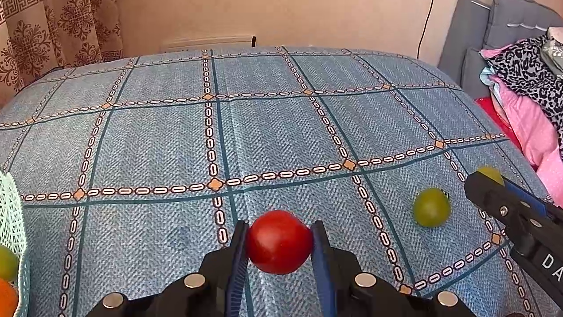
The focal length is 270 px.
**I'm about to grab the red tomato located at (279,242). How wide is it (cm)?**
2.7 cm

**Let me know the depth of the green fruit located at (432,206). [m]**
0.203 m

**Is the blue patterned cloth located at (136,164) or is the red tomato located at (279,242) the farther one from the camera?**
The blue patterned cloth

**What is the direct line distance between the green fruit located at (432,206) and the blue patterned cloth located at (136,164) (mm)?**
264 mm

